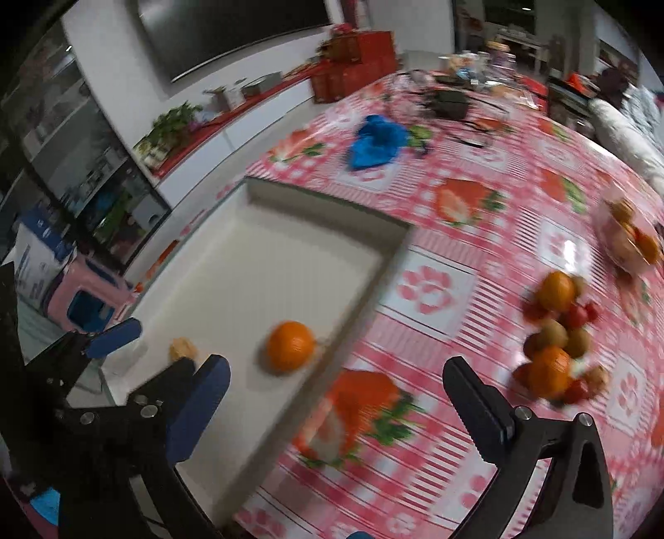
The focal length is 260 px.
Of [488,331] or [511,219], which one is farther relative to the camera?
[511,219]

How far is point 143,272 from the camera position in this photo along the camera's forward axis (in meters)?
1.11

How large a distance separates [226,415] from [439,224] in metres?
0.26

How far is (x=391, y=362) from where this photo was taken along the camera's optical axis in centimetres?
17.6

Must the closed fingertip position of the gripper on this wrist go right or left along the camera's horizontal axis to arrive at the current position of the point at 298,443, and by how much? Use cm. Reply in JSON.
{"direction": "left", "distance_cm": 2.7}

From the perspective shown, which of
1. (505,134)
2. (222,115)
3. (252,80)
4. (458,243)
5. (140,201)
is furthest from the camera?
(252,80)

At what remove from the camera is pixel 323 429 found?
0.16 m

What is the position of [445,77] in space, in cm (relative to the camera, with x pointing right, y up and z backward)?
(35.6, 66.4, -56.9)

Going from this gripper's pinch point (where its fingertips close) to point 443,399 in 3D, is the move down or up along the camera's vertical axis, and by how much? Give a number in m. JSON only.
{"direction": "down", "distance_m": 0.044}

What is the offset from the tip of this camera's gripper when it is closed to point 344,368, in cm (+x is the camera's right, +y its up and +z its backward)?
(0.6, -2.6, -5.1)

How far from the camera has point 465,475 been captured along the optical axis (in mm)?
121

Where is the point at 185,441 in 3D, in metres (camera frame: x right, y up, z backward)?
(-0.049, -0.052, -0.062)

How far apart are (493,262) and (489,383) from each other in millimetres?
107

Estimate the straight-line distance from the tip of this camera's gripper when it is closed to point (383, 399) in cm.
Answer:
6.4

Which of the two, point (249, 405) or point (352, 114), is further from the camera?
point (352, 114)

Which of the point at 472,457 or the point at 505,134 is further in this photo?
the point at 505,134

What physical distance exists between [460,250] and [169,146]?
170.6cm

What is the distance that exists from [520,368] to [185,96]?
6.451 feet

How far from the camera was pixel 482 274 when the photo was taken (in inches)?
7.68

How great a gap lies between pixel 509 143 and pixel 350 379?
40.8 cm

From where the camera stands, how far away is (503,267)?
7.62 inches

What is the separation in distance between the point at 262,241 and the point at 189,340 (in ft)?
0.40

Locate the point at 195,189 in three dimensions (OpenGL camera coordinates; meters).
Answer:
(-0.876, 0.595, -1.369)

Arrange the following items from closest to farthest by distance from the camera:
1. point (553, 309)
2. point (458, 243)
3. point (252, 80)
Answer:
point (553, 309) → point (458, 243) → point (252, 80)

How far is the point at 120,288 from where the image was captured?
90.7cm

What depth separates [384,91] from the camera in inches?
16.40

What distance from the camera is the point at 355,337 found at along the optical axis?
157 millimetres
